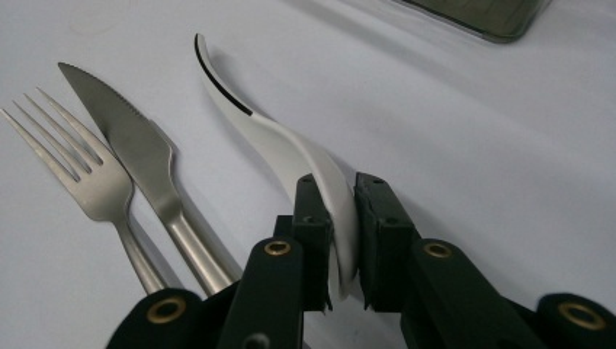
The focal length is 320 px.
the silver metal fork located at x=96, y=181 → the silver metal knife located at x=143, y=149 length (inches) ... 0.9
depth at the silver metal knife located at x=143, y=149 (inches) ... 5.5
